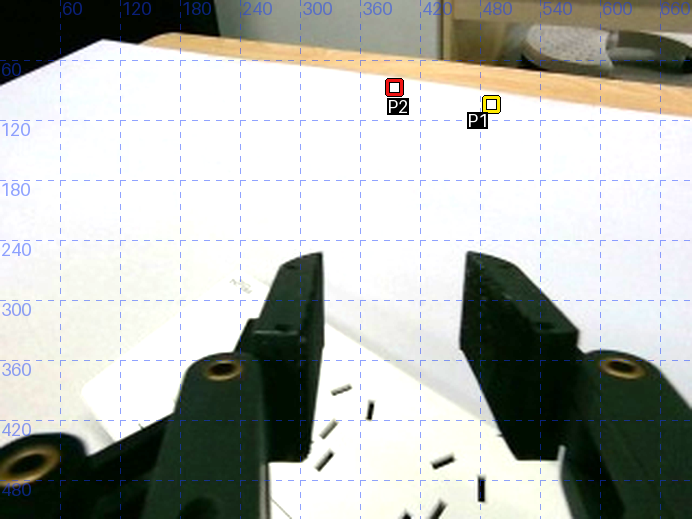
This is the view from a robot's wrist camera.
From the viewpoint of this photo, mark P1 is 36.6 cm away.
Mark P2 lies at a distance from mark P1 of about 9.0 cm.
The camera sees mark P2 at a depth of 41.1 cm.
